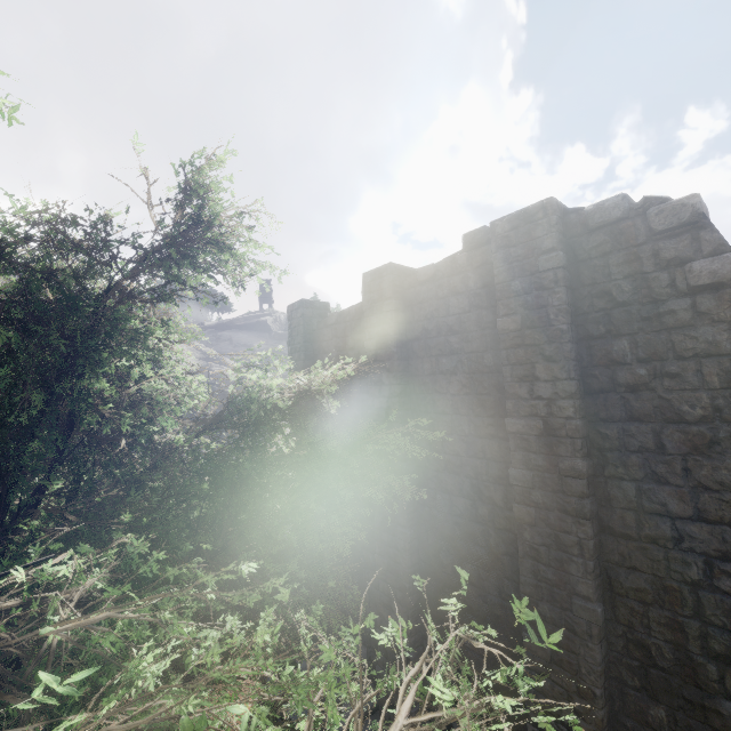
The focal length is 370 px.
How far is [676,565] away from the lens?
18.0 ft

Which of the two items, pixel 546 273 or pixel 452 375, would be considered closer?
pixel 546 273

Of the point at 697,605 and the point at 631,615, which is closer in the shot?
the point at 697,605

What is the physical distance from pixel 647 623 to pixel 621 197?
6.87 m

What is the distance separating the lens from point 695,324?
539cm

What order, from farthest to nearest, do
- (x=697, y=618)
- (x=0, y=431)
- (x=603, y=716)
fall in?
(x=603, y=716), (x=697, y=618), (x=0, y=431)

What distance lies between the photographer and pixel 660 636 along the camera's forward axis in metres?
5.62

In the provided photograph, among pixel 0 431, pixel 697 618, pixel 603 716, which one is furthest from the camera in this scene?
pixel 603 716

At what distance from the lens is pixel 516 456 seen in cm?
704

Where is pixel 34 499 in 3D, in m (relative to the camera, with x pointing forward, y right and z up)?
(3.96, -3.59, -1.46)

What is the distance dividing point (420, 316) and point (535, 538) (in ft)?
18.2

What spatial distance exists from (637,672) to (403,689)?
23.2ft

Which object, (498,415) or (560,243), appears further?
(498,415)

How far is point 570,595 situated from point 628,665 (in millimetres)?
1242

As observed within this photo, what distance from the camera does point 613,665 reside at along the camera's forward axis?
6.09 metres

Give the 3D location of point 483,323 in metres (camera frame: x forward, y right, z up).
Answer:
(8.10, 2.62, 0.92)

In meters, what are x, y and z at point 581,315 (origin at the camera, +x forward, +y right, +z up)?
(6.56, 3.89, 0.89)

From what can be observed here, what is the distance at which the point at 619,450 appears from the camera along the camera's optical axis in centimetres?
609

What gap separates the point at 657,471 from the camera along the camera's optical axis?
18.7 ft

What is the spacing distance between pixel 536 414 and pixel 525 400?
31 centimetres

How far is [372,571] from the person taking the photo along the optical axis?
10.9m

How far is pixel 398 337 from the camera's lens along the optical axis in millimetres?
9766

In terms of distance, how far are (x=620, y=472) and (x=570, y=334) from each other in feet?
7.99
